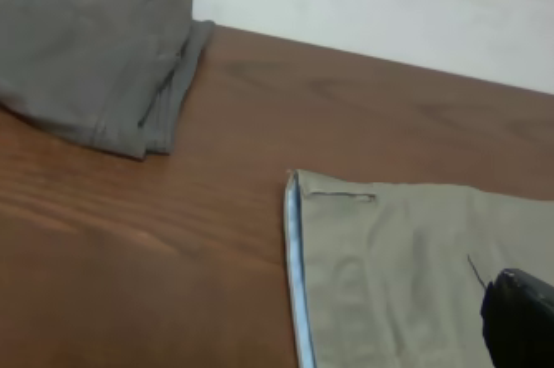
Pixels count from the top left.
Tell me whether the light khaki garment located at (398, 247) is left or right of the end effector. Tell me briefly.

right

